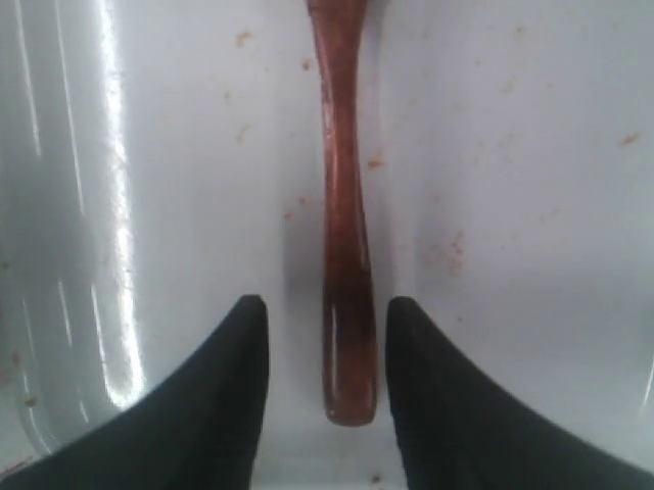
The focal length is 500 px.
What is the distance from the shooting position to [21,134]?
133 mm

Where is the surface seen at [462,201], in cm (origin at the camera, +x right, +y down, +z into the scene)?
(3.7, -0.5, 13.5)

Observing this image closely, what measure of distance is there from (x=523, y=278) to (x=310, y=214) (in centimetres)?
6.1

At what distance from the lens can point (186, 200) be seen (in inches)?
5.32

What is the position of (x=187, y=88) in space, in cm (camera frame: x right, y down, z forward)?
(-3.5, -3.4, 13.0)

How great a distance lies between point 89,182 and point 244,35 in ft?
0.185

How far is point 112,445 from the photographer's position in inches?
2.54

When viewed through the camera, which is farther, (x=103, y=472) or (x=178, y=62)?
(x=178, y=62)

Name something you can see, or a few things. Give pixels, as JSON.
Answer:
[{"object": "spoon handle", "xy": [345, 236]}]

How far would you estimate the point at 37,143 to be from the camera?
0.133m

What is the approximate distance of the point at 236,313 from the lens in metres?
0.106

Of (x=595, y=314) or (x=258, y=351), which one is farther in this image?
(x=595, y=314)

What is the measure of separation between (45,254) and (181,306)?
3.9cm

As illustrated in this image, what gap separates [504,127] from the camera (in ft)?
0.428

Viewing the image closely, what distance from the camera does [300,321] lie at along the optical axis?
14.2cm

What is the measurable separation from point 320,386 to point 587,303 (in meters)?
0.078

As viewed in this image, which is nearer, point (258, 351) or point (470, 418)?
point (470, 418)

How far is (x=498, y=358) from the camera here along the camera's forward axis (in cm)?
14.5
